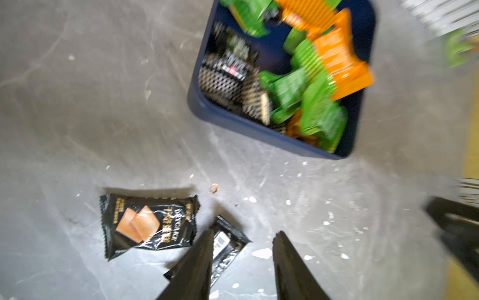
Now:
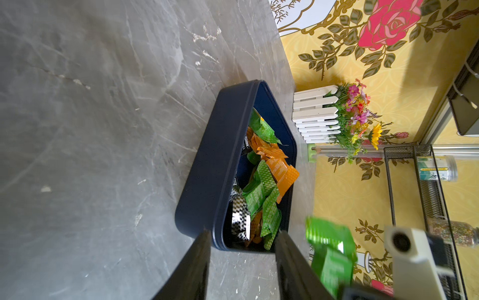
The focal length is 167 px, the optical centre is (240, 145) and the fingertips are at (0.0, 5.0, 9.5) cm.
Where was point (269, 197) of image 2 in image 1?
[314, 85]
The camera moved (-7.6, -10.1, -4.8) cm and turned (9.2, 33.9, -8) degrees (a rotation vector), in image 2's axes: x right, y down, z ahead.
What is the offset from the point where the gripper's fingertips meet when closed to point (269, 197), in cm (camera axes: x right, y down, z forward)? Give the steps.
Same point in image 1: (314, 85)
Lens distortion: small, but non-square pixels can throw off triangulation
Estimated depth: about 25.7 cm
Right of the camera: about 4.4 cm
Down from the camera: about 7.4 cm
Offset = (right, down, depth) - fingertips = (4.4, 7.4, 25.7) - (0.0, 5.0, 9.5) = (4.4, 2.4, 16.2) cm
Between the fingers? no
